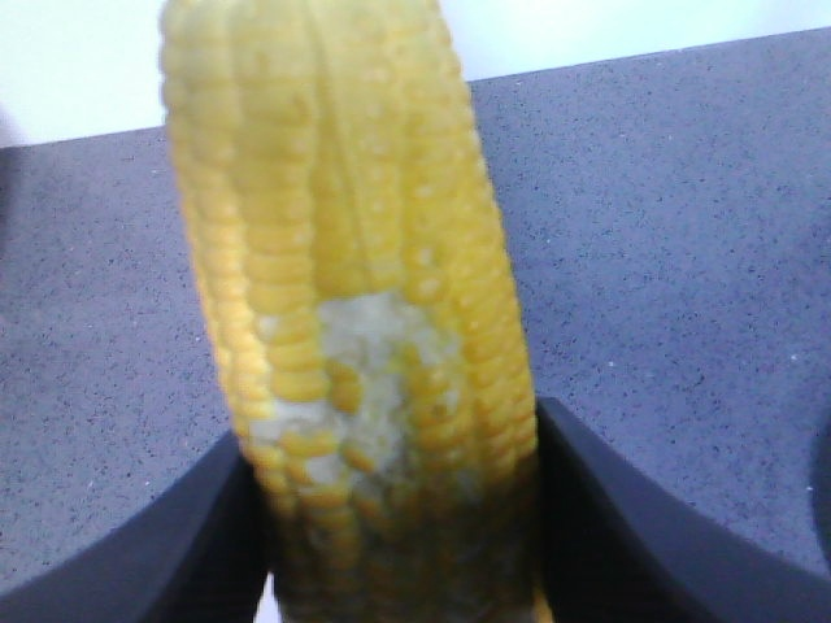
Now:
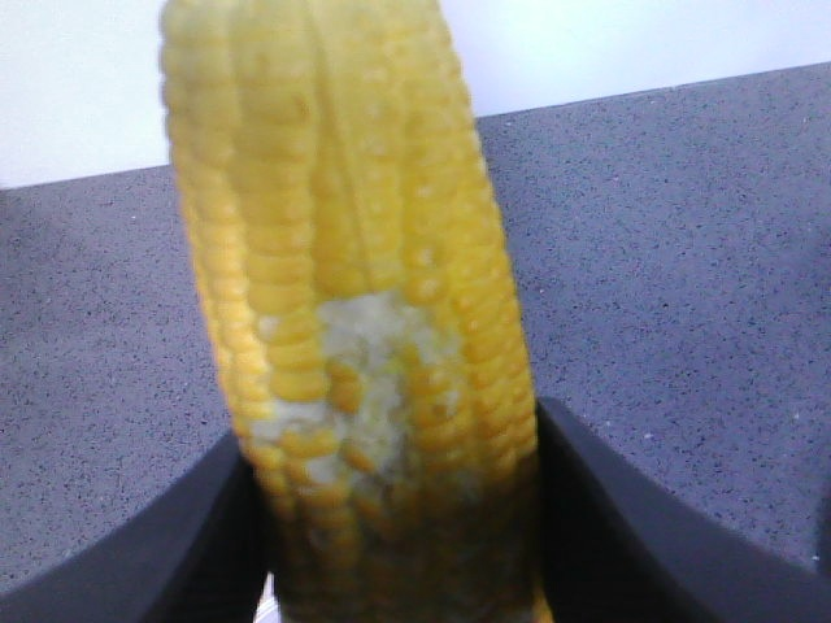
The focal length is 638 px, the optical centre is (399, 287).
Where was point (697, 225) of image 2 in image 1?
[700, 179]
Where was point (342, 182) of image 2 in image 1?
moved
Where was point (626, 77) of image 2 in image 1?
[633, 38]
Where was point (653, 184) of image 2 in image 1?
[658, 141]
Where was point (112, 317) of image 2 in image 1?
[134, 264]
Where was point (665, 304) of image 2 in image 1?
[668, 252]
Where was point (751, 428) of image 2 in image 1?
[748, 367]
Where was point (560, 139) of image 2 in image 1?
[568, 98]
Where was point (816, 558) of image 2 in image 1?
[809, 487]
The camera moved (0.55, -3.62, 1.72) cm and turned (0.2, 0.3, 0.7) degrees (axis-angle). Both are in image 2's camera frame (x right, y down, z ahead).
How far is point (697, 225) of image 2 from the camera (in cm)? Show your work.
In image 1: (700, 179)
Lens distortion: small
Corrected for the turn = (700, 179) rotated by (-0.2, -0.3, -0.7) degrees = (694, 178)
Parallax in y = 178 - 225 = -47 px
Pixels from centre = 178 - 287 = -109 px
Depth = (focal length × move down - pixels from centre × move ahead) / parallax = (638 × (-3.62) - (-109) × 1.72) / (-47) = (-2309.56 - (-187.48)) / (-47) = -2122.08 / (-47) = 45.2 cm
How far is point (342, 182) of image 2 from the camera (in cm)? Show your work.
In image 1: it moved, so can't triangulate
Estimated depth ≈ 8.4 cm
